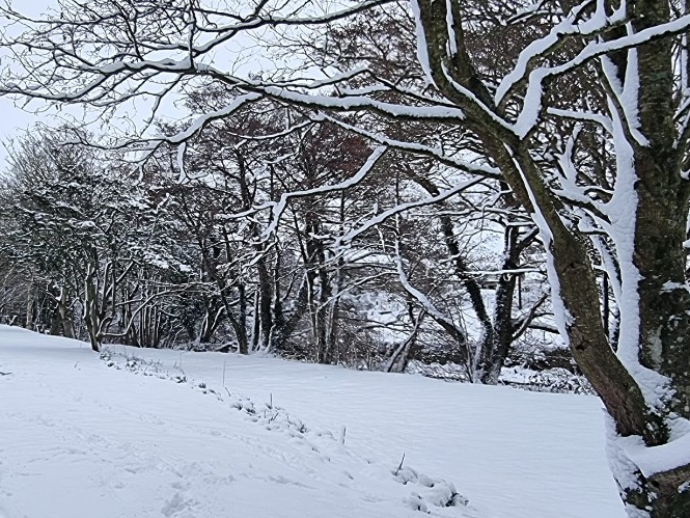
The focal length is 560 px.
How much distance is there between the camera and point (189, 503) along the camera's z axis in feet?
12.6

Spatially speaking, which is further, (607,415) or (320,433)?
(320,433)

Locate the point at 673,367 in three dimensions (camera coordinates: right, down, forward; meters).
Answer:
(1.36, 0.46, 2.51)

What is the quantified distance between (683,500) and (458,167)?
168 cm

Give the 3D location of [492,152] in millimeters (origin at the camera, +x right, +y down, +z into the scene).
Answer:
(621, -460, 2486)

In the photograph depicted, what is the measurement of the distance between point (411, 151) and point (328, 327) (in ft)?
43.9

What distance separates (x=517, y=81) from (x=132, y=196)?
47.3 ft

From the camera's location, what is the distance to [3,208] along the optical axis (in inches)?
734

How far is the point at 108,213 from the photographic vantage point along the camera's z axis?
15.0 meters

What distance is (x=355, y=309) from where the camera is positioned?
1787 cm

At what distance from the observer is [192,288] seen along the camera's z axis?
57.9 feet

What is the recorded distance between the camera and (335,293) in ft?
49.0

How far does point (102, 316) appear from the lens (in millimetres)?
16067

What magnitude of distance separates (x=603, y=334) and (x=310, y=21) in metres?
2.32

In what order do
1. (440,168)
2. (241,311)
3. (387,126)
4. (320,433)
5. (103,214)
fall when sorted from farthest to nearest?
1. (241,311)
2. (103,214)
3. (440,168)
4. (387,126)
5. (320,433)

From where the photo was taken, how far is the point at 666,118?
268 centimetres

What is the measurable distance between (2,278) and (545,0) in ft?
94.1

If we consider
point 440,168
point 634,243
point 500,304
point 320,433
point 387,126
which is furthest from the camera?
point 500,304

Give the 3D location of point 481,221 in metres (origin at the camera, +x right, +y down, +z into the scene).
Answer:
(2.74, -0.76, 11.77)

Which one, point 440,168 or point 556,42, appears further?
point 440,168

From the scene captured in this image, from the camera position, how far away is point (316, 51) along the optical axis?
19.3 feet

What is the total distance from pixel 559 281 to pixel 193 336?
874 inches
